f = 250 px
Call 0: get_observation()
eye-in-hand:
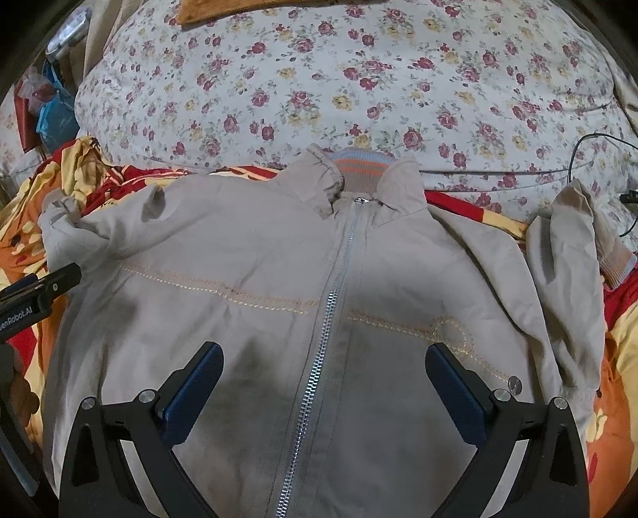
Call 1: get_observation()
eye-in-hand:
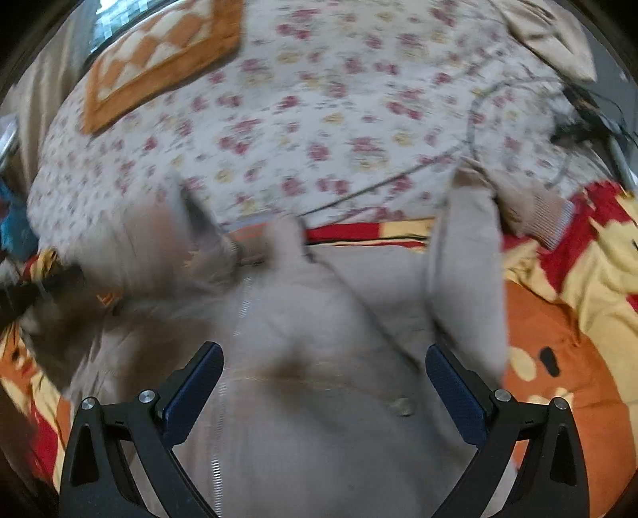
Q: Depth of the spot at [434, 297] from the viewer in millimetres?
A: 191
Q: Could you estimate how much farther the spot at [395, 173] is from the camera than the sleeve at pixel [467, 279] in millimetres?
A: 136
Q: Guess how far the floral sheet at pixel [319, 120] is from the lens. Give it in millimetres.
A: 299
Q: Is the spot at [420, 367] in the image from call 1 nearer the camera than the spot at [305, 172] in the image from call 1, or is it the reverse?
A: spot at [420, 367] in the image from call 1
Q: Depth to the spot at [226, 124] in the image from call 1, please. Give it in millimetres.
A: 305
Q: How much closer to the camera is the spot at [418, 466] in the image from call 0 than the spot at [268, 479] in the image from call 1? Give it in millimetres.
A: 29
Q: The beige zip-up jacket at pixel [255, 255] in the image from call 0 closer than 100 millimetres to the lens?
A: no
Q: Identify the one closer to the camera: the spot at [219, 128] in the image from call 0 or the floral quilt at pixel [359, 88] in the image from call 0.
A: floral quilt at pixel [359, 88] in the image from call 0
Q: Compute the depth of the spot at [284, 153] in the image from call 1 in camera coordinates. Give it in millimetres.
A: 306
